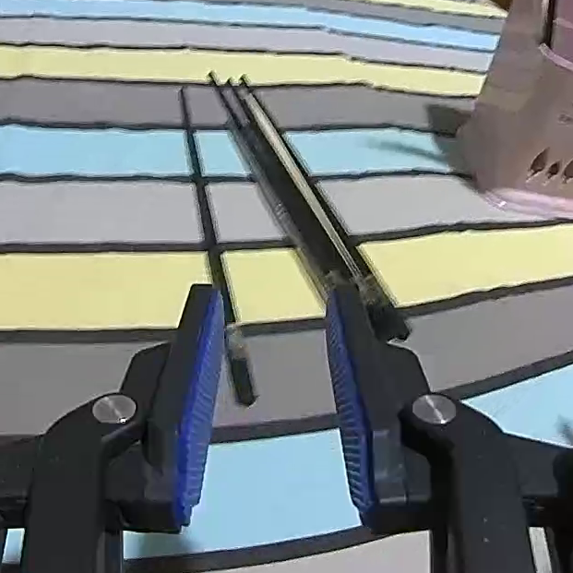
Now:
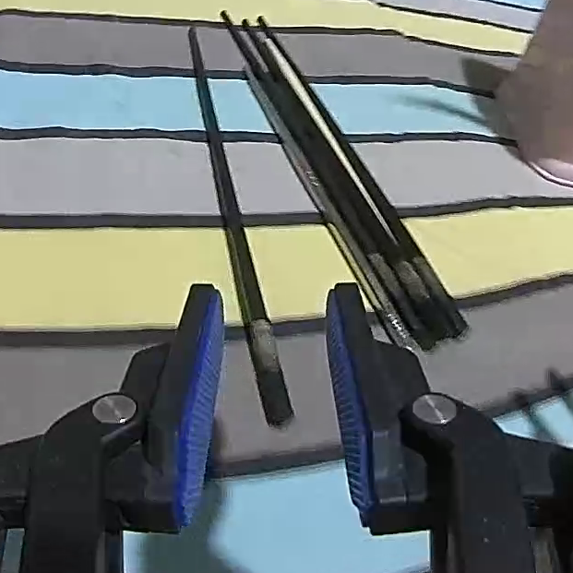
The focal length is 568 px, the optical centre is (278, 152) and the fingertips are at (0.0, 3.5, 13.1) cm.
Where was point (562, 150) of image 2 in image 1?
[513, 180]
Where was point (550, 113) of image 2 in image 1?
[501, 148]
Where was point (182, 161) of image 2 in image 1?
[171, 200]
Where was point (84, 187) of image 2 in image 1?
[90, 221]
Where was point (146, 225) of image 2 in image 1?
[142, 250]
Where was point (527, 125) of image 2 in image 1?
[482, 159]
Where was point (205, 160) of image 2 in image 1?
[191, 198]
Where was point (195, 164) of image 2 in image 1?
[182, 202]
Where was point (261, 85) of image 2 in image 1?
[241, 134]
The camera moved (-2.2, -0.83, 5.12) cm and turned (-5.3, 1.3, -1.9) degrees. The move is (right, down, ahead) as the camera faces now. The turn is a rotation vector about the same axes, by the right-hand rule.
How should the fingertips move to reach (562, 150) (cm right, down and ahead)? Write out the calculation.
Match in image 1: (513, 180)
Lens distortion: too large to triangulate
Estimated depth ~ 31.0 cm
Right of the camera ~ 17.0 cm
Down from the camera ~ -0.1 cm
Offset = (right, down, depth) - fingertips = (17.0, -0.1, 31.0) - (0.0, 3.5, 13.1) = (17.0, -3.6, 17.9) cm
Between the fingers? no
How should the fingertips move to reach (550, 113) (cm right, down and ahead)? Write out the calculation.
Match in image 1: (501, 148)
Lens distortion: too large to triangulate
Estimated depth ~ 31.2 cm
Right of the camera ~ 16.3 cm
Down from the camera ~ -2.3 cm
Offset = (right, down, depth) - fingertips = (16.3, -2.3, 31.2) - (0.0, 3.5, 13.1) = (16.3, -5.8, 18.1) cm
Between the fingers? no
